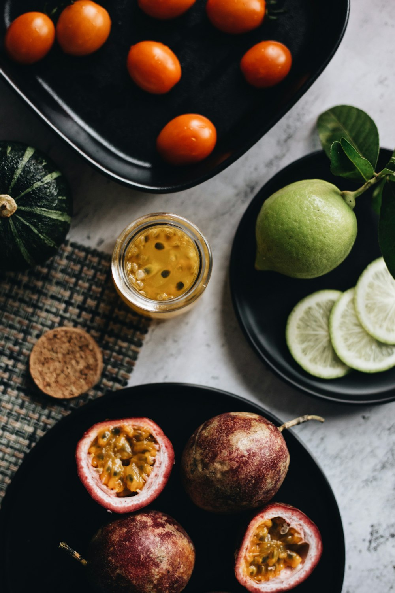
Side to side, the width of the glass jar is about 5.5 cm.
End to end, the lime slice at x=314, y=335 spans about 4.9 cm.
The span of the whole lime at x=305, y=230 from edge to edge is 5.1 cm.
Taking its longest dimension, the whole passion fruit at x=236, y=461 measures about 7.8 cm.
